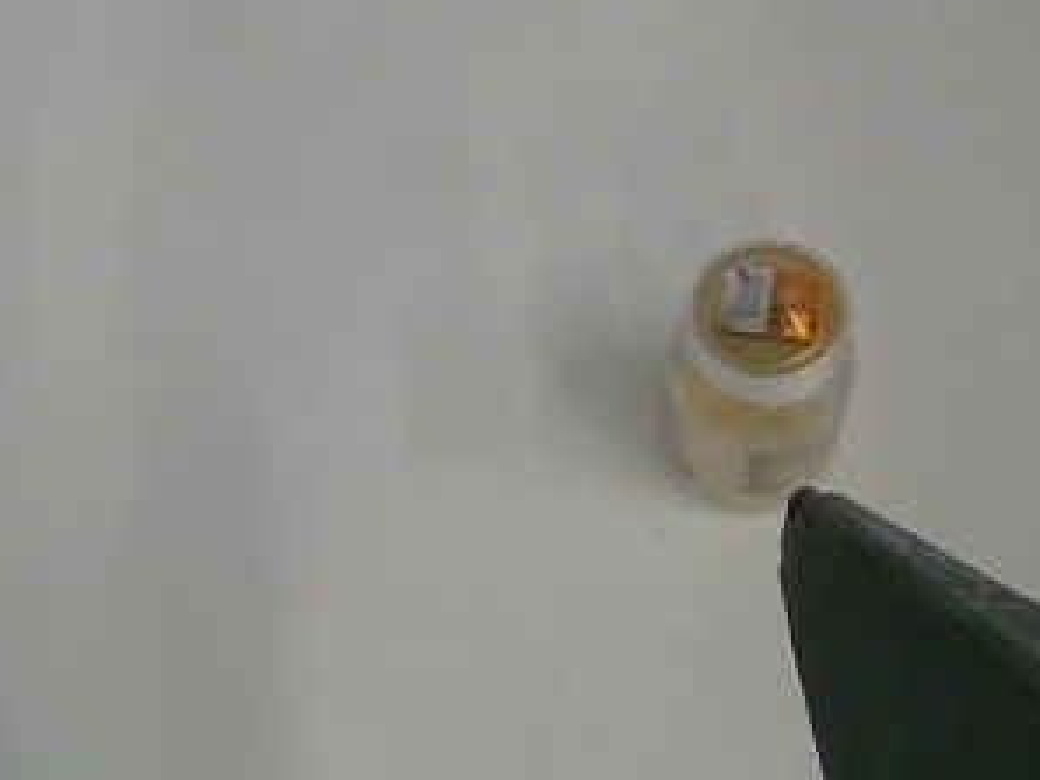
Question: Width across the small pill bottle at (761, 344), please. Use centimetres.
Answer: 4.6 cm

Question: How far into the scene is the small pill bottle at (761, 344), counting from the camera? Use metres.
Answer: 0.336 m

